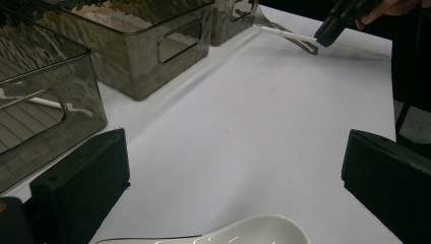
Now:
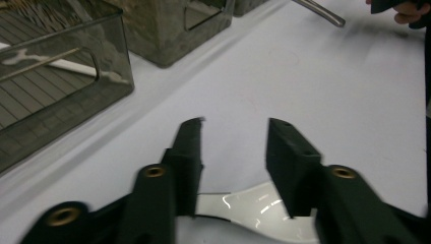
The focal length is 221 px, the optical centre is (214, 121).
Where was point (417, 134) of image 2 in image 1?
hidden
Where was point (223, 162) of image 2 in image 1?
[196, 199]
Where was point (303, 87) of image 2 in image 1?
[278, 116]
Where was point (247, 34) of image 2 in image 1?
[224, 63]
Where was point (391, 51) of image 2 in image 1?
[361, 76]
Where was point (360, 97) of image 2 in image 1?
[333, 123]
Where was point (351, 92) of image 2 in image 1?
[324, 118]
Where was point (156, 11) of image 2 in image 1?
[127, 48]
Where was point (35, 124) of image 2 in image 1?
out of view
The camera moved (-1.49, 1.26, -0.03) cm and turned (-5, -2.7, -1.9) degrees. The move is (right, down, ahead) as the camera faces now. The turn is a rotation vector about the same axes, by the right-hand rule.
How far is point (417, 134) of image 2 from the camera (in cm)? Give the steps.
Match in image 1: hidden, so can't triangulate
Depth ~ 21.9 cm
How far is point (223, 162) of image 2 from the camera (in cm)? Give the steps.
Match in image 1: (196, 199)
Lens distortion: small
Without the rotation = (196, 199) rotated by (5, 2.7, 1.9) degrees = (205, 177)
Disparity in x = 205 - 223 = -18 px
Pixels from centre = 205 - 214 = -9 px
Depth = (focal length * move right - pixels from centre * move ahead) / disparity = (221 * (-1.49) - (-9) * (-0.03)) / (-18) = (-329.29 - 0.27) / (-18) = -329.56 / (-18) = 18.3 cm
